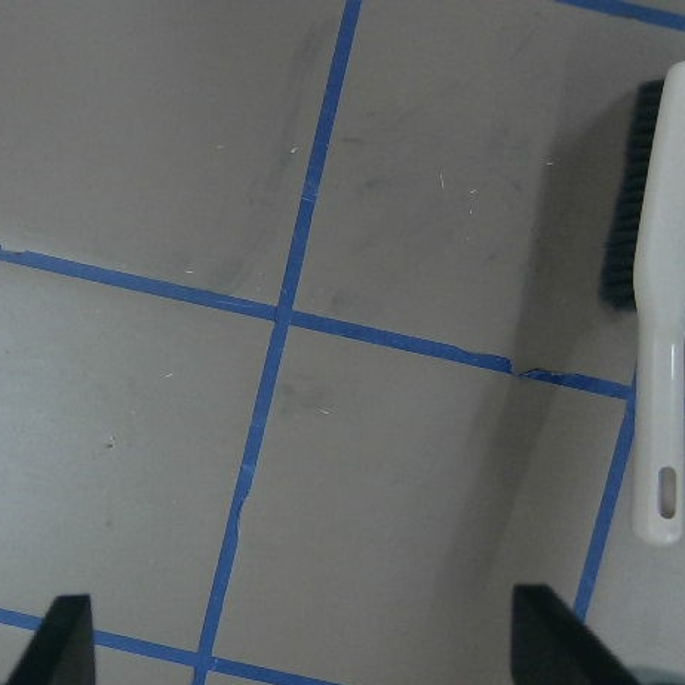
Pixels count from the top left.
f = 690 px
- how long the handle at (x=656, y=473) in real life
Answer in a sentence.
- The real-world length of the handle at (x=656, y=473) comes to approximately 12.1 cm.
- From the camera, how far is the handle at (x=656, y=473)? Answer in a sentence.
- The range from the camera to the handle at (x=656, y=473) is 37.0 cm.
